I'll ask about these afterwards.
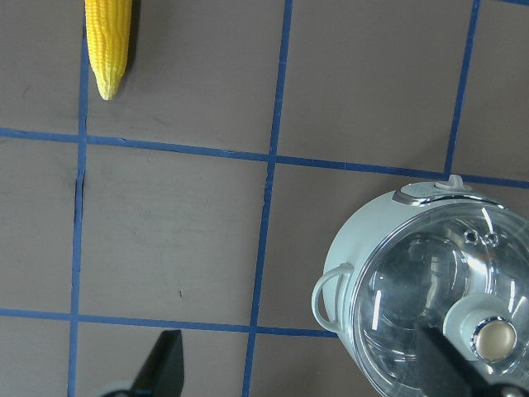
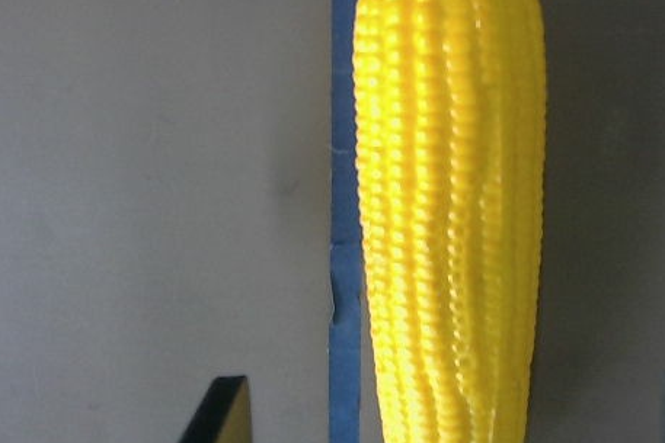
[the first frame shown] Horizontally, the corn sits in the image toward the left.
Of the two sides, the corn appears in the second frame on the right.
